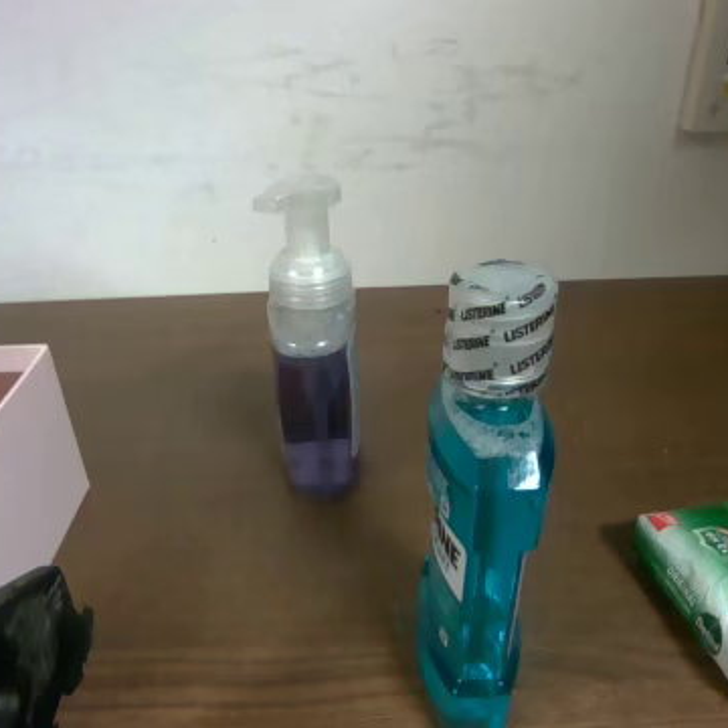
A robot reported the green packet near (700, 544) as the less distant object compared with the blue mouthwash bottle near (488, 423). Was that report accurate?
no
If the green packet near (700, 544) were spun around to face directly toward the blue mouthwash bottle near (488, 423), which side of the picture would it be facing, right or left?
left
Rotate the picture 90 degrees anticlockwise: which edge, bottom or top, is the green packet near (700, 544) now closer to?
top
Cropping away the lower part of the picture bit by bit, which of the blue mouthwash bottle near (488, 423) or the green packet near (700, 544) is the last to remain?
the blue mouthwash bottle
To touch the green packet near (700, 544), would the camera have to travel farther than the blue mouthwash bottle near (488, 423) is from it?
yes
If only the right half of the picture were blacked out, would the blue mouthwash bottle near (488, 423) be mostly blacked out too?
yes
